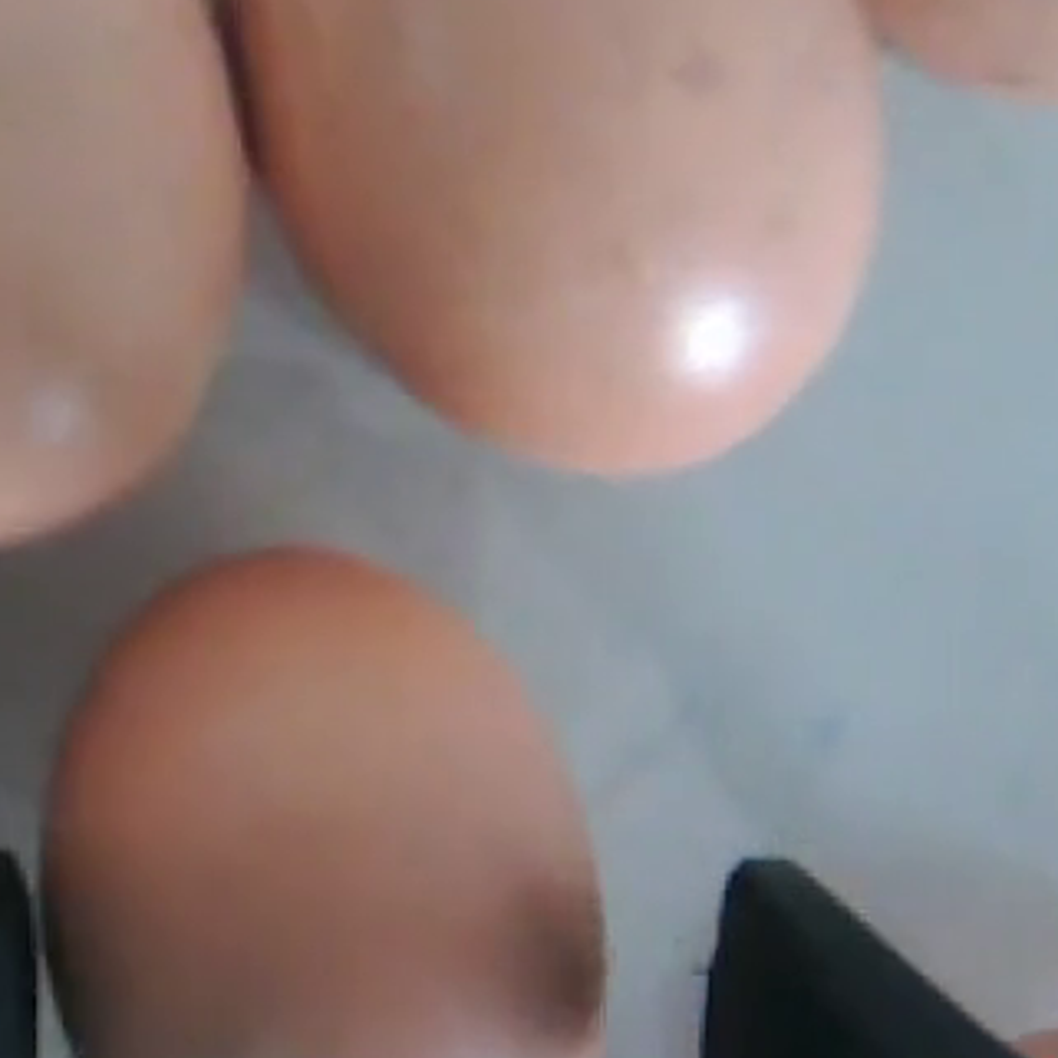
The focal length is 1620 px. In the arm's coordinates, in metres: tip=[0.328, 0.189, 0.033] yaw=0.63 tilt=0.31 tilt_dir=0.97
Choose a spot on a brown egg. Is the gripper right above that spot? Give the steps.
Brown egg: pixel (324, 937)
Going straight down, the gripper lands at: (382, 967)
Offset right in the picture ≈ -0.009 m
Offset up in the picture ≈ 0.010 m
Picture right, in the arm's axes = (cos(yaw), sin(yaw)) = (cos(0.63), sin(0.63)) = (0.808, 0.589)
Picture up, in the arm's axes = (-sin(yaw), cos(yaw)) = (-0.589, 0.808)
Move = offset right * picture right + offset up * picture up = -0.009 * (0.808, 0.589) + 0.010 * (-0.589, 0.808) = (-0.013, 0.003) m
New position = tip + move = (0.328, 0.189) + (-0.013, 0.003) = (0.315, 0.192) m
Distance to move = sqrt((-0.013)^2 + 0.003^2) = 0.013 m
Lined up (within 0.02 m)? 0.013 < 0.02, so yes
